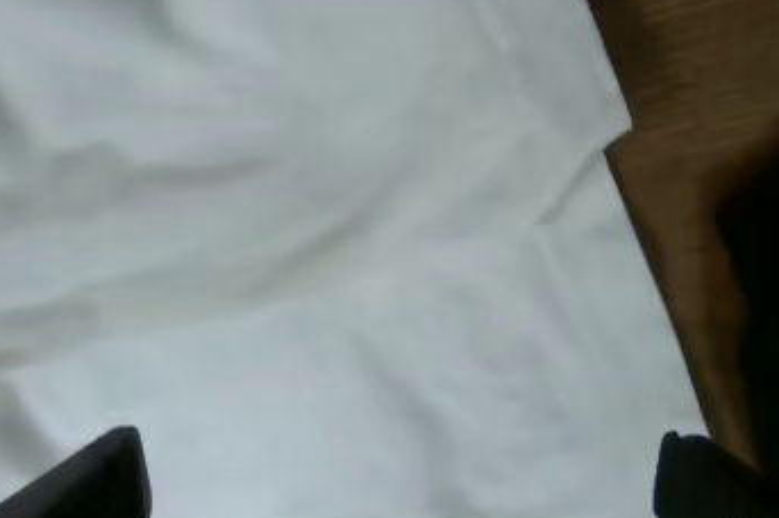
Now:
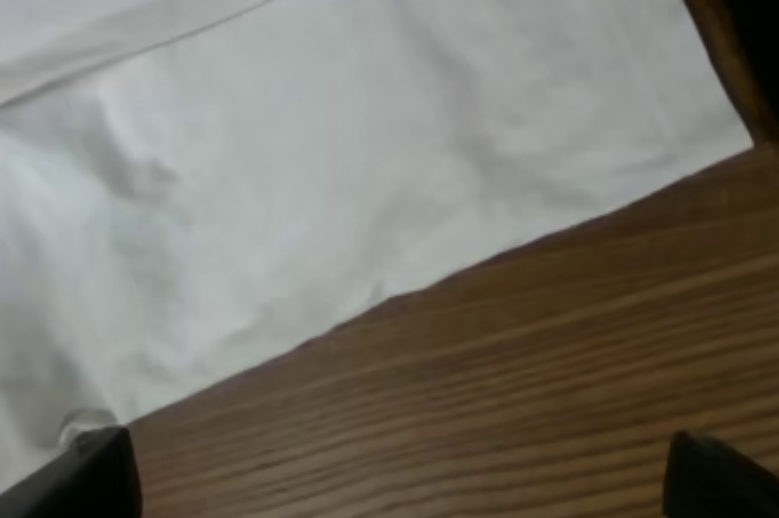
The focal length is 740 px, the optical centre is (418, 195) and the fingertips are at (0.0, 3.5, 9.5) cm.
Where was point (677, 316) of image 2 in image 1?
out of view
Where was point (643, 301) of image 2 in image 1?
out of view
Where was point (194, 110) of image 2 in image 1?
[125, 414]
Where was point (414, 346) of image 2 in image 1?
out of view
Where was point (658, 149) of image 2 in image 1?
out of view
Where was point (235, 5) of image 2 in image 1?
[162, 326]
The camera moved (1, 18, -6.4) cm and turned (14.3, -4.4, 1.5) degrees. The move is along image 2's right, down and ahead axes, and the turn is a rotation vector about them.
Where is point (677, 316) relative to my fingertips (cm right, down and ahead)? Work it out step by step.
Same point in image 1: out of view, so can't triangulate
Estimated depth ~ 27.5 cm
Right of the camera = (x - centre x) * depth / focal length = (677 - 418) * 27.5 / 740 = 9.6 cm
Down from the camera = (y - centre y) * depth / focal length = (316 - 195) * 27.5 / 740 = 4.5 cm
From the fingertips = (right, down, depth) - fingertips = (9.6, 4.5, 27.5) - (0.0, 3.5, 9.5) = (9.6, 1.0, 18.0) cm
Between the fingers? no
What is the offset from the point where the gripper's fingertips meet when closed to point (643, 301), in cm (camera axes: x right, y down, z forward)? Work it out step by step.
Same point in image 1: out of view, so can't triangulate
Estimated depth ~ 27.7 cm
Right of the camera = (x - centre x) * depth / focal length = (643 - 418) * 27.7 / 740 = 8.4 cm
Down from the camera = (y - centre y) * depth / focal length = (301 - 195) * 27.7 / 740 = 4.0 cm
From the fingertips = (right, down, depth) - fingertips = (8.4, 4.0, 27.7) - (0.0, 3.5, 9.5) = (8.4, 0.5, 18.2) cm
Between the fingers? no
